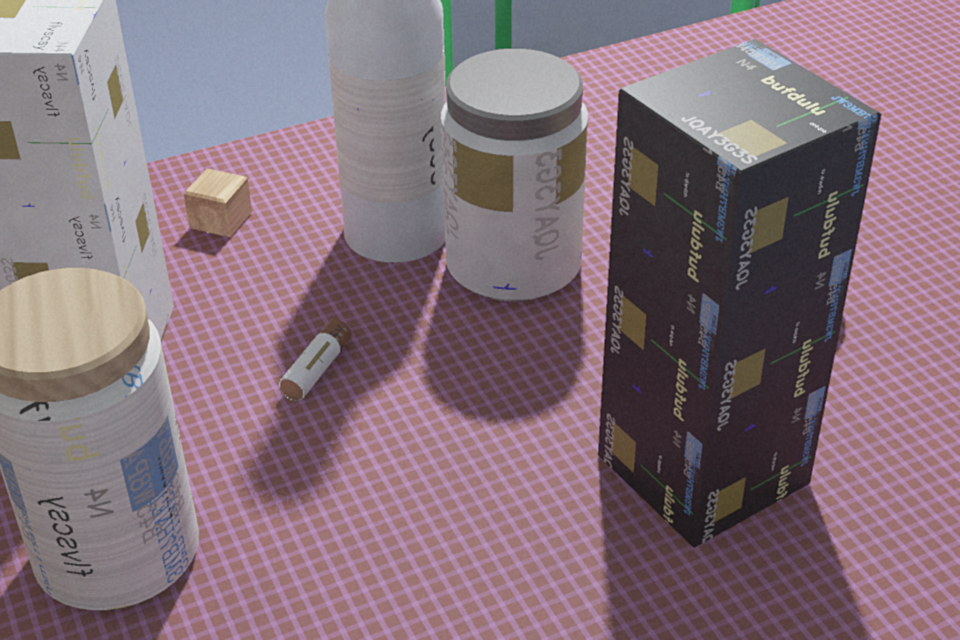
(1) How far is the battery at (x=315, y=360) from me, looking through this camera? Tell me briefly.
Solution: Around 71.4 cm.
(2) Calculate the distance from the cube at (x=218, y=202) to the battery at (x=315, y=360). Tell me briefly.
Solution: Estimated: 13.7 cm.
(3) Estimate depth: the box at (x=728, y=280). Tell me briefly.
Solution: Depth: 53.8 cm.
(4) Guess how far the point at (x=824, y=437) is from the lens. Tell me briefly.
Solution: Roughly 68.7 cm.
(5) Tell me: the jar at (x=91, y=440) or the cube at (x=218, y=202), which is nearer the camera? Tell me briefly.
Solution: the jar
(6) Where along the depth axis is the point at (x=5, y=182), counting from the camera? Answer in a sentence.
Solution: I'd say 64.0 cm.
